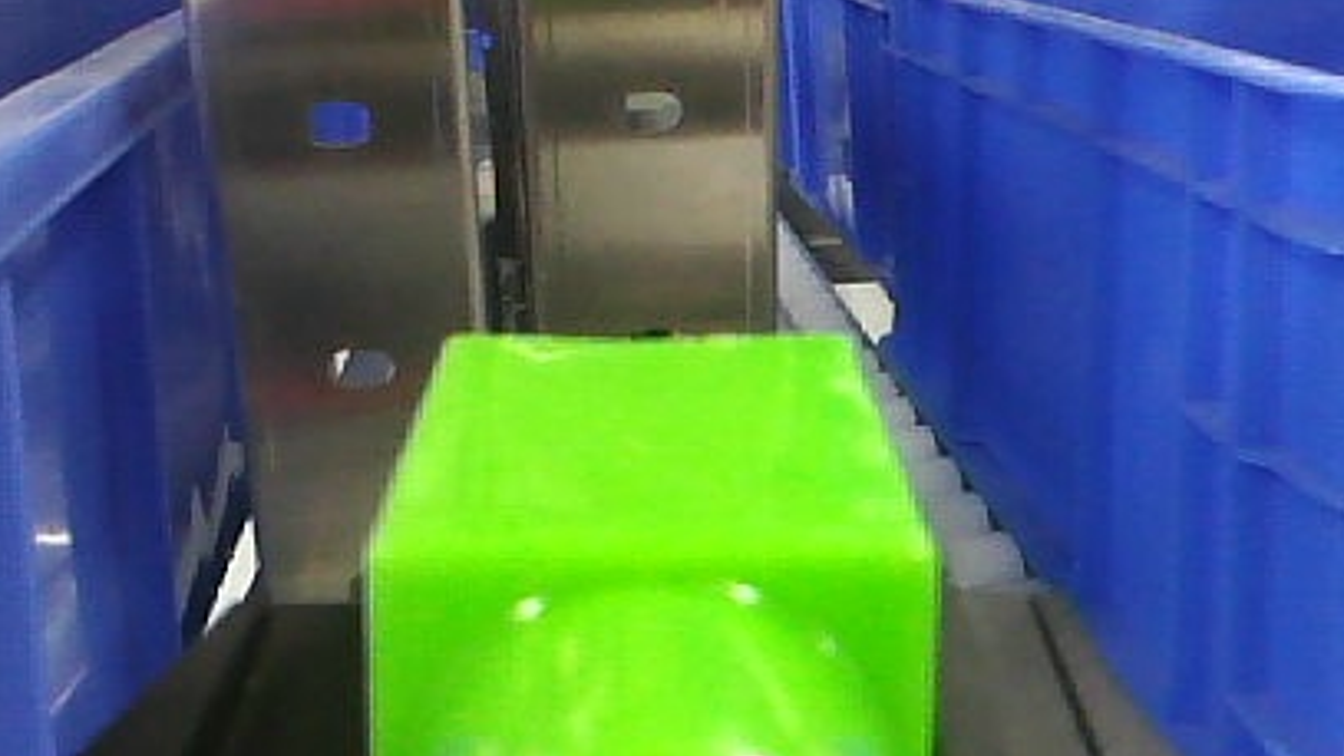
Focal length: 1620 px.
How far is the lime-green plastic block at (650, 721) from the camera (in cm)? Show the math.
Real span ≈ 3.0 cm
Opposite edges: (371, 721), (936, 721)
Apparent span = 936 − 371 = 565 px
Distance from the camera = focal length × real span ÷ apparent span = 1620 × 3.0 ÷ 565 = 8.6 cm
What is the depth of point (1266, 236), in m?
0.31
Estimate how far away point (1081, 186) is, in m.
0.38
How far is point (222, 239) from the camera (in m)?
0.29
